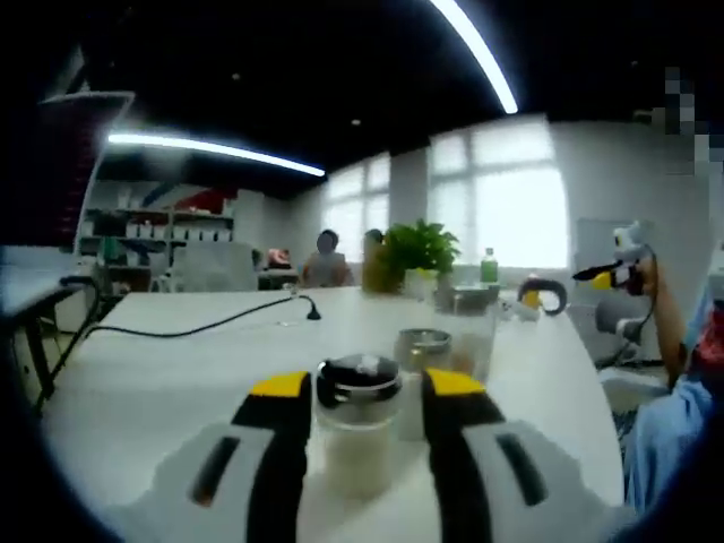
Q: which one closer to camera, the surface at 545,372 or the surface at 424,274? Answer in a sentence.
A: Comparing the surface at 545,372 with the surface at 424,274, the nearer to the camera is the surface at 545,372.
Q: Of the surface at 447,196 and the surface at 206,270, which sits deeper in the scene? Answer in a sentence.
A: Between the surface at 447,196 and the surface at 206,270, the greater distance from the camera belongs to the surface at 447,196.
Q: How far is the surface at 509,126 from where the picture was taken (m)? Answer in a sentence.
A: Judging by eye, the surface at 509,126 is 2.06 metres from the camera.
